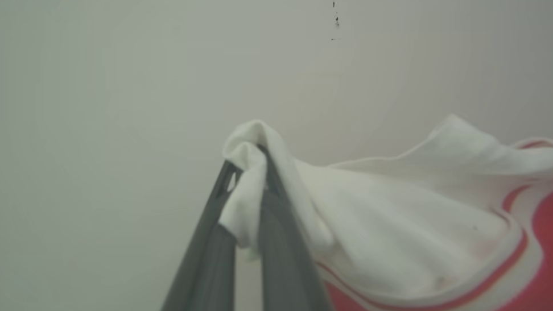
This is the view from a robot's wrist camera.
Prompt: How long would a straight line from point x=72, y=212 to point x=507, y=98 be in cm?
Response: They're about 53.4 cm apart.

Prompt: how far between point x=140, y=145 and point x=128, y=63
In cm, please.
Response: ~10.0 cm

Prompt: How far are point x=294, y=144 and point x=191, y=181 from each other in cm?
Response: About 12.4 cm apart.

